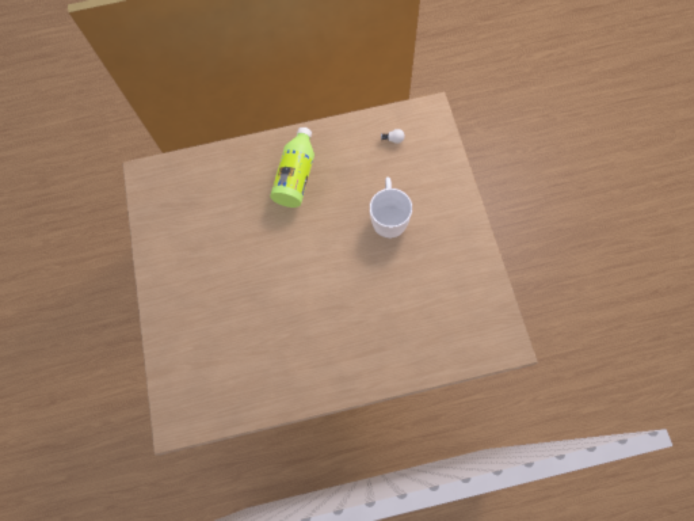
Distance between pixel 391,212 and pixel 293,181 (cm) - 21cm
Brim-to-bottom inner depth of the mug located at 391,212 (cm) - 7cm
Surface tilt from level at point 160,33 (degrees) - 90 deg
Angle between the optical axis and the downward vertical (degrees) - 20 deg
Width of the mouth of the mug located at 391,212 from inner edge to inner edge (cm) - 8cm
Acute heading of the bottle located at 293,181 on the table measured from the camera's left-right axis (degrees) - 78 deg
